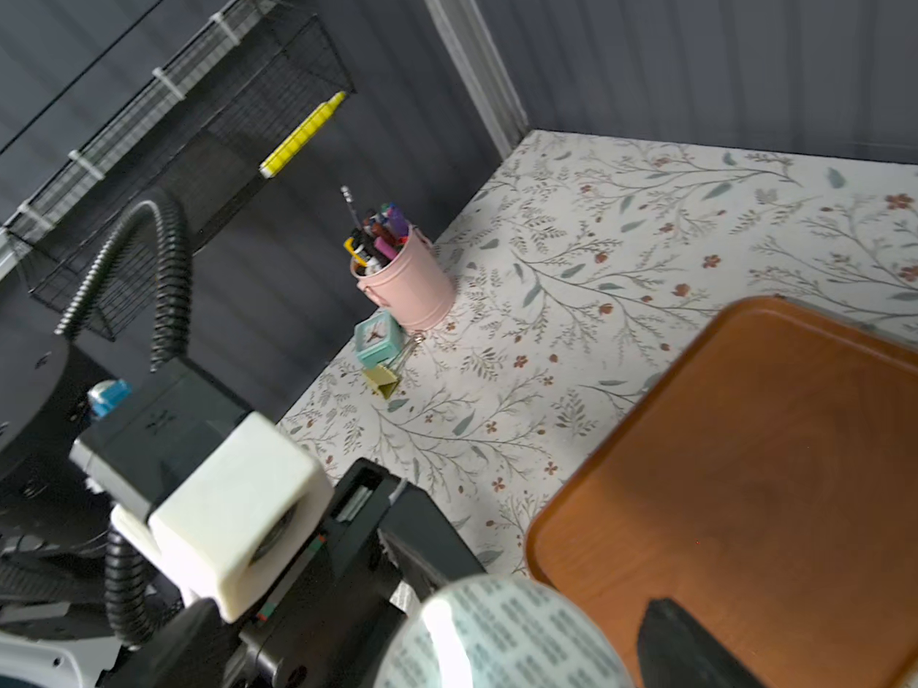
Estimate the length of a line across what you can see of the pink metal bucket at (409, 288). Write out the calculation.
Real size ≈ 9.0 cm
Edge pixels: (380, 306), (438, 266)
Apparent size = √((438 - 380)² + (306 - 266)²) = 70 px
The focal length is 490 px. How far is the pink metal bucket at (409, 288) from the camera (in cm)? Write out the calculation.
Distance from the camera = focal length · real size / apparent size = 490 · 9.0 / 70 = 63.0 cm
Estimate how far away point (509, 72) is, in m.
0.76
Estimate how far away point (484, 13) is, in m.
0.70
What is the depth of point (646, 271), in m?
0.52
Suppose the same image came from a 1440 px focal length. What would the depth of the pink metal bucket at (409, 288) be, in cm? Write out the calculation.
Distance from the camera = focal length · real size / apparent size = 1440 · 9.0 / 70 = 185.1 cm
